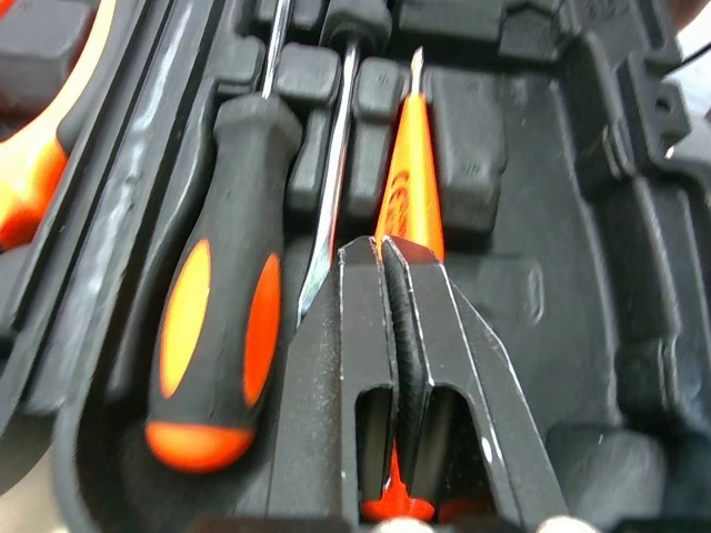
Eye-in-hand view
<question>Say the depth of the slim orange screwdriver @ column 409, row 168. Round it.</question>
<answer>The slim orange screwdriver @ column 409, row 168 appears at a camera distance of 5 inches.</answer>
<question>How far does the surface at column 169, row 508 lie from the point of view of this shot? Round it.</question>
<answer>From where the picture was taken, the surface at column 169, row 508 is about 4 inches away.</answer>
<question>How far off is the surface at column 144, row 47 from whoever took this picture? Round it.</question>
<answer>From the lens, the surface at column 144, row 47 is about 5 inches away.</answer>
<question>Any idea how far the surface at column 650, row 235 is from the slim orange screwdriver @ column 409, row 168? Round it.</question>
<answer>A straight line from the surface at column 650, row 235 to the slim orange screwdriver @ column 409, row 168 would be 3 inches long.</answer>
<question>Between the surface at column 529, row 330 and the surface at column 54, row 384, which is further from where the shot was taken?</question>
<answer>Comparing the surface at column 54, row 384 with the surface at column 529, row 330, the object at greater depth is the surface at column 529, row 330.</answer>
<question>Depth estimate for the surface at column 650, row 235, please. Round it.</question>
<answer>From where the picture was taken, the surface at column 650, row 235 is about 5 inches away.</answer>
